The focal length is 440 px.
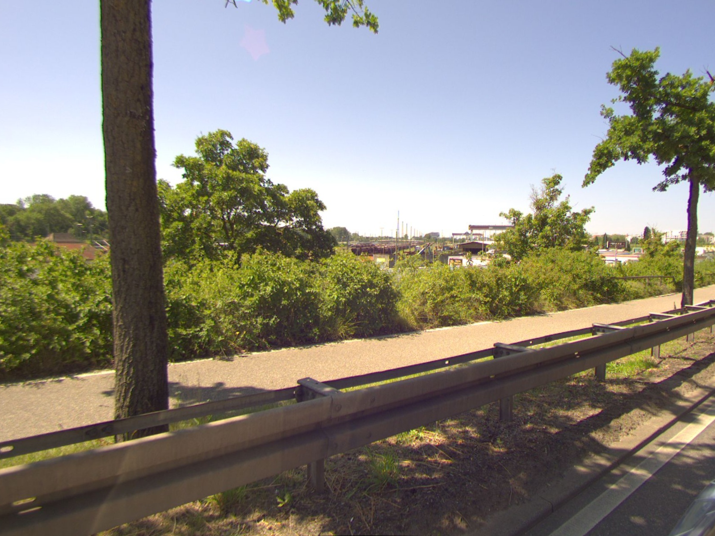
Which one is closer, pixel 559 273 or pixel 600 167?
pixel 600 167

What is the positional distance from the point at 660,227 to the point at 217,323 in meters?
39.7

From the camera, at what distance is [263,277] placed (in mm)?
6688

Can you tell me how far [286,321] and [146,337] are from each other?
6.17ft

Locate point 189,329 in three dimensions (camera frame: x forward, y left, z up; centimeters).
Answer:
(564, 212, -74)

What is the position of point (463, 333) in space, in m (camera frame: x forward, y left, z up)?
(7.90, -1.90, -1.13)

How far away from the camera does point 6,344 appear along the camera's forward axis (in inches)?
179

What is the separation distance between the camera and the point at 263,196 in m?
13.1

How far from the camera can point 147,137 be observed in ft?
8.01

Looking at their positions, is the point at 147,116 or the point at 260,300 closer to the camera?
the point at 147,116

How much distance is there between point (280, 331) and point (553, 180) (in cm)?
1660

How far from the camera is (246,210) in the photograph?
37.9ft

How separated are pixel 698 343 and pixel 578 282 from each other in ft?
21.2

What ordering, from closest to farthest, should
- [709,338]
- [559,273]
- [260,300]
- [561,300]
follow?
[260,300], [709,338], [561,300], [559,273]

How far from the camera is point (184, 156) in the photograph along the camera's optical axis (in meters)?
12.0

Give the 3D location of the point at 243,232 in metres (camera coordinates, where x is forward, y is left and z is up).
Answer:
(13.81, 3.51, 1.04)

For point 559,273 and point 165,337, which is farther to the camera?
point 559,273

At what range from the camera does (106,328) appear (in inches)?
216

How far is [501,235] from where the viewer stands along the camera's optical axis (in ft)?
62.0

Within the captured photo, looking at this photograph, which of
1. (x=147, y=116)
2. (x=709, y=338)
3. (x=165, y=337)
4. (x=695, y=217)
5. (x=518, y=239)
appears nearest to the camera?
(x=147, y=116)

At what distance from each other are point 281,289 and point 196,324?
1261 mm

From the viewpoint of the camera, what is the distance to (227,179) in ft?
37.1

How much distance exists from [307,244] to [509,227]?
1077 cm
